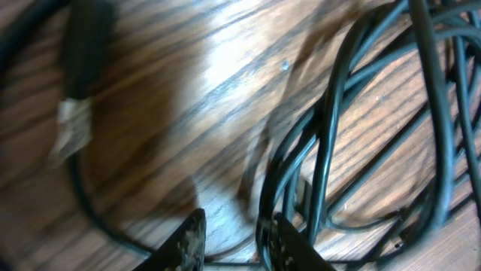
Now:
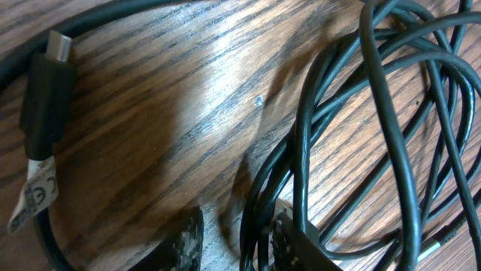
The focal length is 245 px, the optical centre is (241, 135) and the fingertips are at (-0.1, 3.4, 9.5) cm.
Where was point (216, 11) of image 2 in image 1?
out of view
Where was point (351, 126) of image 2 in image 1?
[370, 101]
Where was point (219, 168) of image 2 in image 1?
[239, 131]
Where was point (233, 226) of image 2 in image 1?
[250, 188]
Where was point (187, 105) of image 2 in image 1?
[214, 63]
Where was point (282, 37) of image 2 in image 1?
[314, 0]
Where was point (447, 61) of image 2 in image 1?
[477, 39]
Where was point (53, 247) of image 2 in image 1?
[81, 190]
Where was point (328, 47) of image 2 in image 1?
[364, 14]
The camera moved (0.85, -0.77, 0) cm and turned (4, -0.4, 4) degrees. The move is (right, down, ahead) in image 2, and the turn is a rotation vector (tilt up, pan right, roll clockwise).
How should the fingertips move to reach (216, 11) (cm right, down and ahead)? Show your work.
Same point in image 1: out of view, so can't triangulate
Estimated depth ≈ 7.9 cm
Right of the camera = (x − centre x) × depth ÷ focal length = (216 − 241) × 7.9 ÷ 245 = -0.8 cm
Down from the camera = (y − centre y) × depth ÷ focal length = (11 − 135) × 7.9 ÷ 245 = -4.0 cm
From the fingertips = (right, down, depth) − fingertips = (-0.8, -4.0, 7.9) − (-0.1, 3.4, 9.5) = (-0.7, -7.4, -1.6) cm
Between the fingers? no
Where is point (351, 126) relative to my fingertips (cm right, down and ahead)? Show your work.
Same point in image 1: (370, 101)
Lens distortion: small
Without the rotation = (370, 101) rotated by (-4, 0.4, -4) degrees = (369, 109)
Parallax in x = 369 − 351 = 18 px
Pixels from centre = 369 − 241 = 128 px
Depth = (focal length × move right − pixels from centre × move ahead) ÷ parallax = (245 × 0.85 − 128 × 0) ÷ 18 = (208.25 − 0) ÷ 18 = 208.25 ÷ 18 = 11.6 cm
Right of the camera = (x − centre x) × depth ÷ focal length = (351 − 241) × 11.6 ÷ 245 = 5.2 cm
Down from the camera = (y − centre y) × depth ÷ focal length = (126 − 135) × 11.6 ÷ 245 = -0.4 cm
From the fingertips = (right, down, depth) − fingertips = (5.2, -0.4, 11.6) − (-0.1, 3.4, 9.5) = (5.3, -3.8, 2.1) cm
Between the fingers? no
